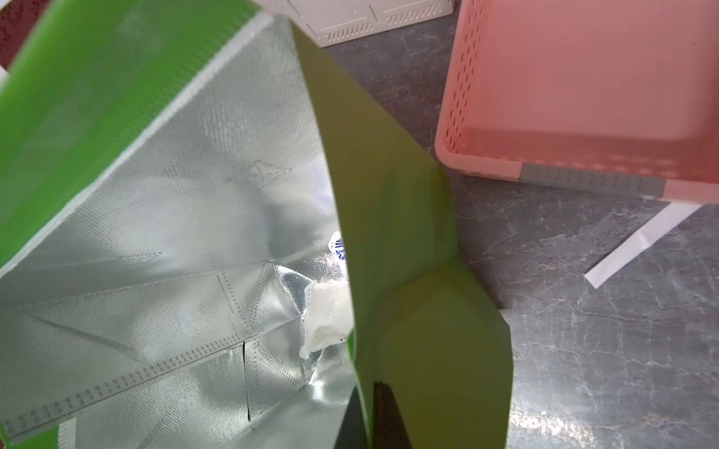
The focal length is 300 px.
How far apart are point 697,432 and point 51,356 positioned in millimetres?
439

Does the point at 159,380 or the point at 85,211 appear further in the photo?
the point at 159,380

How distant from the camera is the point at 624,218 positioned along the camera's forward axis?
24.7 centimetres

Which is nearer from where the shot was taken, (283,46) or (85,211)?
(283,46)

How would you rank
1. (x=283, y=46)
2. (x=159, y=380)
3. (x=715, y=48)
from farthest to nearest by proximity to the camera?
(x=715, y=48) → (x=159, y=380) → (x=283, y=46)

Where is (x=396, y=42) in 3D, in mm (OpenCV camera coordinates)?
(44, -198, 353)

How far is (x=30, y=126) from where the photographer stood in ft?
0.213

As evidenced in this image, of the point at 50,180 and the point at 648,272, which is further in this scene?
the point at 648,272

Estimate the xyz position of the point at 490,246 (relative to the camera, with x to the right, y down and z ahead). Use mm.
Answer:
(130, 20, 290)

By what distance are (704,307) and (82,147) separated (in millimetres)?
375

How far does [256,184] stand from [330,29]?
0.989ft

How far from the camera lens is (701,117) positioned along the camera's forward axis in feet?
0.755

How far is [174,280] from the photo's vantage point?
9.40 inches

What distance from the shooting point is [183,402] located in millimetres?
219

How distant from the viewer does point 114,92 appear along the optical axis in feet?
0.217

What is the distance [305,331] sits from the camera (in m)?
0.322

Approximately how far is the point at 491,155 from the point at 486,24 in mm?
123

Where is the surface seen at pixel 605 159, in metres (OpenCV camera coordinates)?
(0.215, -0.053, 0.255)

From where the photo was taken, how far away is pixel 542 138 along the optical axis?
10.91 inches

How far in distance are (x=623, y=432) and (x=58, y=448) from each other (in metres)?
0.391

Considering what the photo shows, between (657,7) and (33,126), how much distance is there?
0.402 m

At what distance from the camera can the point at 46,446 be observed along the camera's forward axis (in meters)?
0.163

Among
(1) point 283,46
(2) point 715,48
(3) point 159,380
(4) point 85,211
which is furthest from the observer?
(2) point 715,48
